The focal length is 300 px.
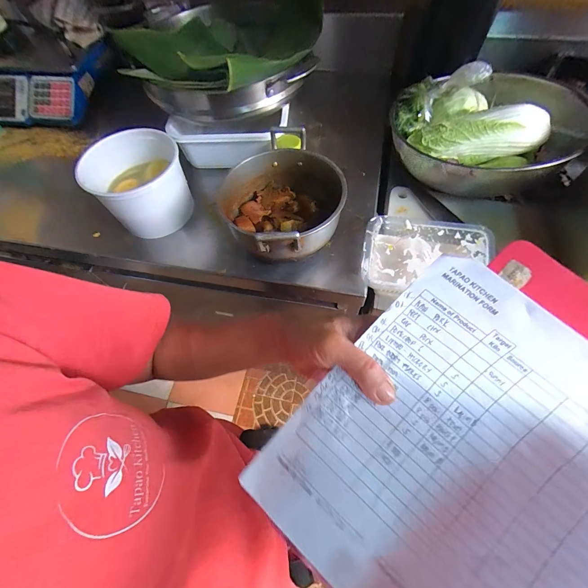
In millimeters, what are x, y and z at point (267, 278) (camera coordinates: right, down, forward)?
(-46, -27, 511)

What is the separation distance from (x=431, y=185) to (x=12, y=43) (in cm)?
99.5

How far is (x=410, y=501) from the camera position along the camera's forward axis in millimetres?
192

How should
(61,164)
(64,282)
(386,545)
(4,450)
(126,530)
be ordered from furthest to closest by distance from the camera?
(61,164)
(64,282)
(386,545)
(126,530)
(4,450)

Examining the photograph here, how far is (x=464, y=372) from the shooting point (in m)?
0.199

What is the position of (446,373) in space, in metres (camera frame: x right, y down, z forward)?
(0.103, 0.054, 0.202)

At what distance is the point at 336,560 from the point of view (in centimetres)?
18.0

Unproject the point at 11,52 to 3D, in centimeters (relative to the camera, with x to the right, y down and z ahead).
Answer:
(-63.5, -54.2, 67.0)

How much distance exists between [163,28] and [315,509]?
867mm

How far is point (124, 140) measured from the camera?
20.45 inches

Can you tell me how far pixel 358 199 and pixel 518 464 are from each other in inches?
20.46

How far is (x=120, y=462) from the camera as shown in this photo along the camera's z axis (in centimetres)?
17.2

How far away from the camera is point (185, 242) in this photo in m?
0.562

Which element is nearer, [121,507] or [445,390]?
[121,507]

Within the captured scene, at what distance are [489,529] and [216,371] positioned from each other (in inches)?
9.83

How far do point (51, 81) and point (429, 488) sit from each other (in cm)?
99.6

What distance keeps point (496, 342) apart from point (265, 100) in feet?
1.767

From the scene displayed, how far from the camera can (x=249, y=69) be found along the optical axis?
44.7 cm

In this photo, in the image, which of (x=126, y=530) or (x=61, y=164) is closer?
(x=126, y=530)

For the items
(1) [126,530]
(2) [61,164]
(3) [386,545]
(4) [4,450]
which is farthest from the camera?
(2) [61,164]

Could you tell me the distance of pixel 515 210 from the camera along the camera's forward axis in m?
0.592

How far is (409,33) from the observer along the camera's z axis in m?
0.698

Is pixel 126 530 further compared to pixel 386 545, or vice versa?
pixel 386 545
